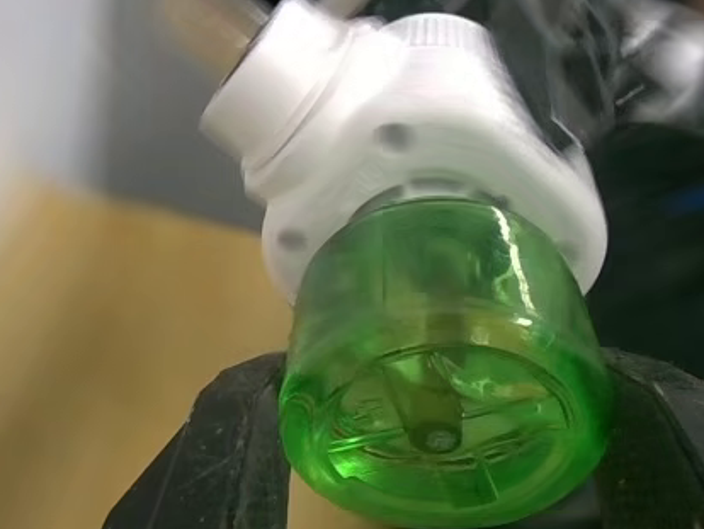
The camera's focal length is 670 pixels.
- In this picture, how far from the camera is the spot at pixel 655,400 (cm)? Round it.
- about 7 cm
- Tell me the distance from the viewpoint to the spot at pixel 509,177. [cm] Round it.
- about 11 cm
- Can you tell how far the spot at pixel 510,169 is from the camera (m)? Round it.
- about 0.10 m
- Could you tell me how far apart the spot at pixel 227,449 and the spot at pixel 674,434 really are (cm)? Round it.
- about 5 cm
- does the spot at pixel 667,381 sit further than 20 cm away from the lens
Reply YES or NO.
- NO
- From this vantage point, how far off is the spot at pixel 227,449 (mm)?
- about 68 mm
